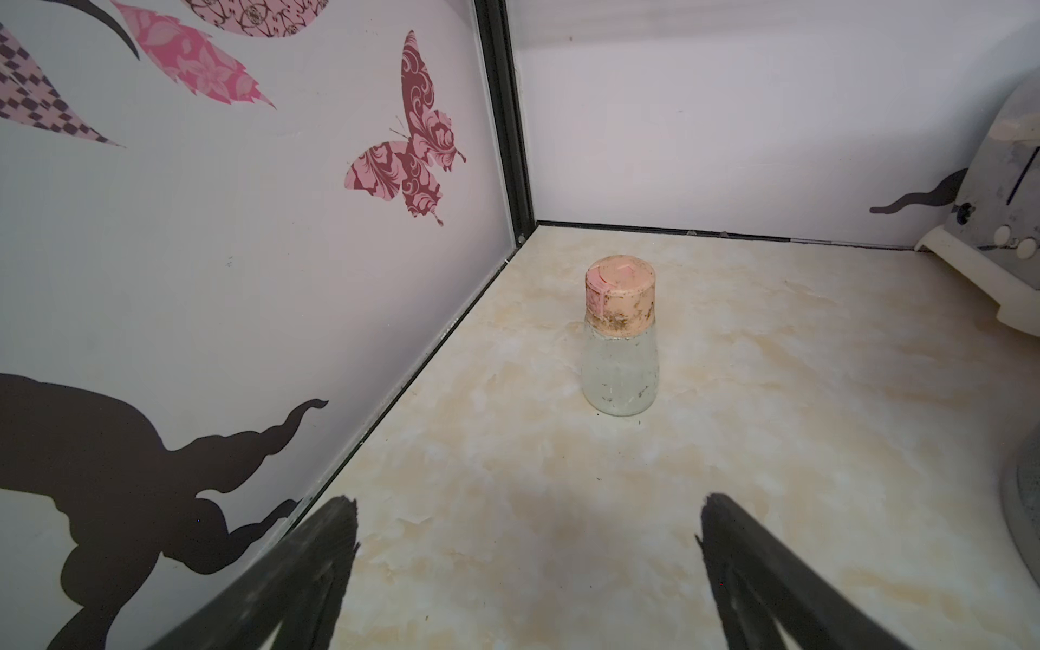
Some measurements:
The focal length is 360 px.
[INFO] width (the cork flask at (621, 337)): 4.8 centimeters.
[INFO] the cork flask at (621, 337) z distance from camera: 24.4 centimeters.
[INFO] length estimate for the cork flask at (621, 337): 11.6 centimeters.
